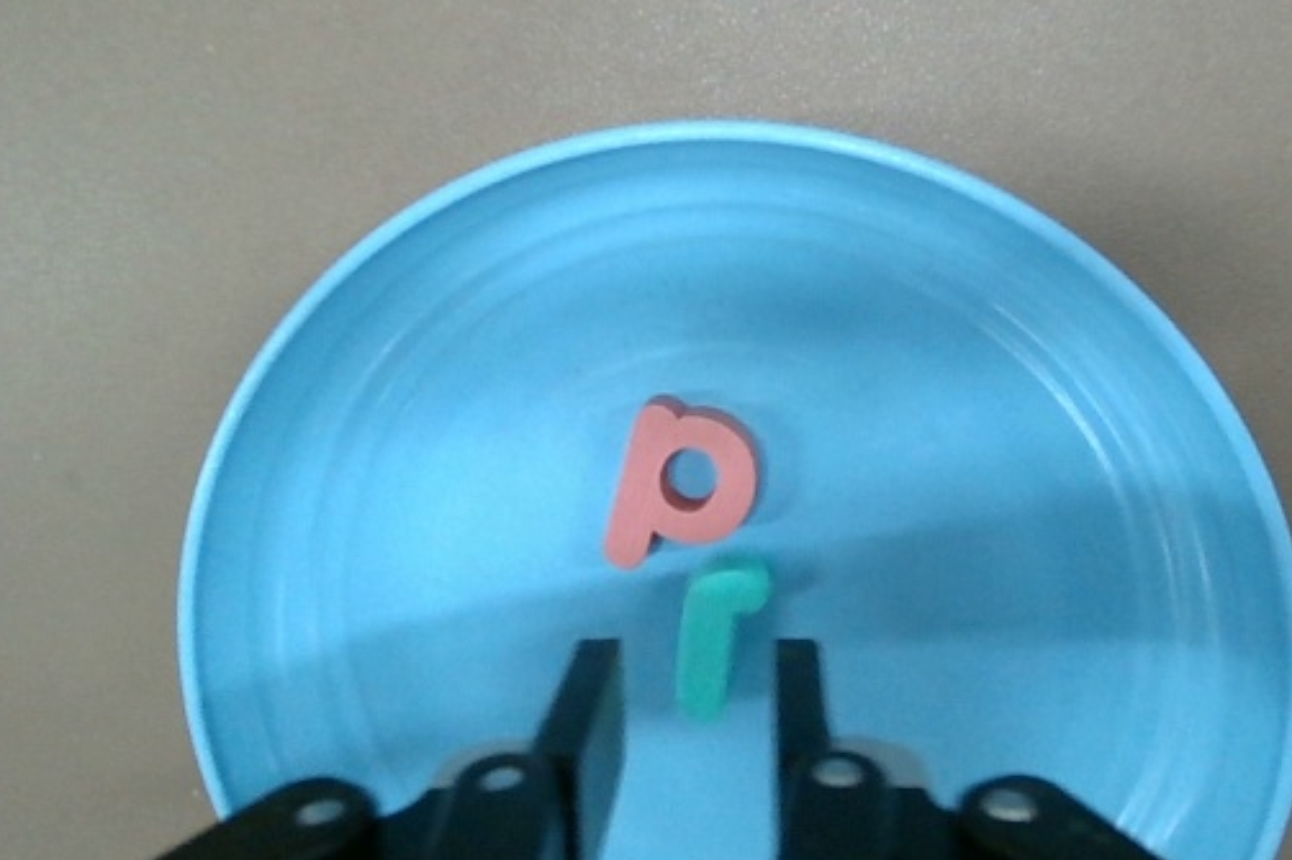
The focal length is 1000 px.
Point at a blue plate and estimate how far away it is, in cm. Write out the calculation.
Pixel: (1005, 417)
Opposite edges: (188, 524), (1285, 524)
Size in pixels = 1285 − 188 = 1097 px
Real size ≈ 18.6 cm
Distance = focal length × real size ÷ size in pixels = 1000 × 18.6 ÷ 1097 = 17.0 cm
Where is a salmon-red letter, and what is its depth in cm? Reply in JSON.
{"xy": [679, 486], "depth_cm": 18.4}
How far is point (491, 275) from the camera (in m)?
0.176
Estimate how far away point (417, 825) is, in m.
0.115
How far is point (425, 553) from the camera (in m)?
0.190
